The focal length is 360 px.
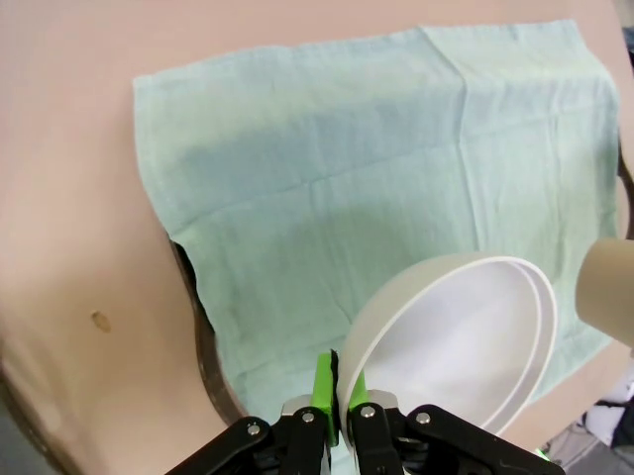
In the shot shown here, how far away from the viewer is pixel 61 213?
0.17 m

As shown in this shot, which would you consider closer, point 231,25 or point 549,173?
point 231,25

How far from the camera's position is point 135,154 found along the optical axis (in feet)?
0.59

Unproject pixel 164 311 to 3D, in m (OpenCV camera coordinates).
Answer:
(-0.090, 0.041, 0.208)

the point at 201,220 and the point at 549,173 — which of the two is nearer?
the point at 201,220

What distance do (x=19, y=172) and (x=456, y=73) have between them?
0.29 metres

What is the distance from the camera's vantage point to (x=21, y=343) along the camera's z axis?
0.578ft

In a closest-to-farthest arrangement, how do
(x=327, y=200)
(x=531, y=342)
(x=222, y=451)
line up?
1. (x=222, y=451)
2. (x=531, y=342)
3. (x=327, y=200)

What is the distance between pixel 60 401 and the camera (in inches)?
7.60

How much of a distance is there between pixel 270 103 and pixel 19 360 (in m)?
0.24

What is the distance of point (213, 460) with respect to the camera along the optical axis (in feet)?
0.27

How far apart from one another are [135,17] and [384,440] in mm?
236

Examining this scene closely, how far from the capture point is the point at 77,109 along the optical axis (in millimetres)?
164

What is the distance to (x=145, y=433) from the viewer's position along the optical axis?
221 millimetres

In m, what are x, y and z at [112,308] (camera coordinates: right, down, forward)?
(-0.122, 0.039, 0.196)

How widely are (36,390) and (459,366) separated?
0.27 m

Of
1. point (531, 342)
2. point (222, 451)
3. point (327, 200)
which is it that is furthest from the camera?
point (327, 200)

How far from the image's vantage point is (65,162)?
16.8 centimetres

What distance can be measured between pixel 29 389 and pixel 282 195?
22.5cm

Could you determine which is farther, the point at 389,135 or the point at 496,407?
the point at 389,135

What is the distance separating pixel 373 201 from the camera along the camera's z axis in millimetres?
233

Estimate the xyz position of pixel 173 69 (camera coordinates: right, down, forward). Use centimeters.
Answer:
(-7.8, -10.0, 17.8)

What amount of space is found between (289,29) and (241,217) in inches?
4.80
